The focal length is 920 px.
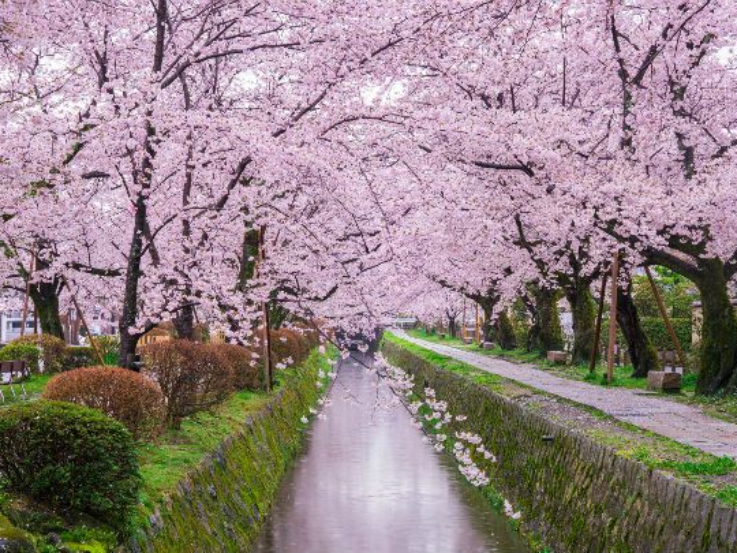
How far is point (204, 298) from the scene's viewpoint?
14.9 m

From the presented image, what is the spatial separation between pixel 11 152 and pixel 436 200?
32.5ft

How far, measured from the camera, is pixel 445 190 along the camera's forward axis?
2164 cm

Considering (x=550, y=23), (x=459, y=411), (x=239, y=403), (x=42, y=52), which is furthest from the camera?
(x=459, y=411)

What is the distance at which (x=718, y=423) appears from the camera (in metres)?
14.0

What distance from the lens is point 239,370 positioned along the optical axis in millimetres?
20280

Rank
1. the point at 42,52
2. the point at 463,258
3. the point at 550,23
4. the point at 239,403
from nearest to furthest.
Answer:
the point at 550,23, the point at 42,52, the point at 239,403, the point at 463,258

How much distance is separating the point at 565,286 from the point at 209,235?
1496 cm

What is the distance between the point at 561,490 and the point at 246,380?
10.0 metres

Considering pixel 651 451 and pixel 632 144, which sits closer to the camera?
pixel 651 451

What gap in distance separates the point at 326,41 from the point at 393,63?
941 millimetres

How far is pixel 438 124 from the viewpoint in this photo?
42.0 ft

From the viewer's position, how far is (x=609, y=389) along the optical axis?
20.4 m

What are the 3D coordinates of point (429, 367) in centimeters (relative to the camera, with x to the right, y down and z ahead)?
(226, 340, 3420)

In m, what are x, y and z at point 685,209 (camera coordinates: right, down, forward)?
(6.02, -1.27, 17.47)

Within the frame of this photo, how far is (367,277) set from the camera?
86.2 feet

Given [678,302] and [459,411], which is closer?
[459,411]

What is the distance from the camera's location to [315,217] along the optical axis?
22.9 meters

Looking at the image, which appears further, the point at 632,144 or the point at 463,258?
the point at 463,258

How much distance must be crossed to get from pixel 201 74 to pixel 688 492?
14.5 metres

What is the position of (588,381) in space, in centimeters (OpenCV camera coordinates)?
(546, 260, 2283)

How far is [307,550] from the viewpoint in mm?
13714

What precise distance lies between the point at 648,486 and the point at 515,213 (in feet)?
43.1
